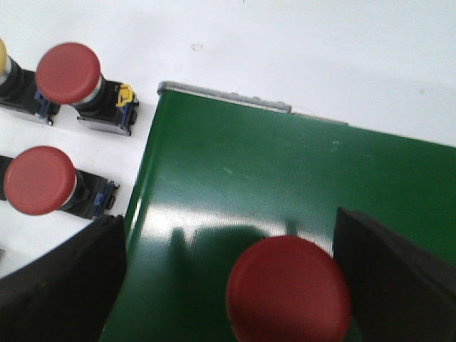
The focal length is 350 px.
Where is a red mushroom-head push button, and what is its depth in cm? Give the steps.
Pixel: (287, 292)
Endpoints: (227, 288), (347, 288)
Size in pixels = 347 - 227 = 120 px
Actual size ≈ 3.4 cm
Distance = focal length × actual size / size in pixels = 350 × 3.4 / 120 = 9.9 cm
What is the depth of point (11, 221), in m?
0.26
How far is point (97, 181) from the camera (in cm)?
22.9
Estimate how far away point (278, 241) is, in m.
0.10
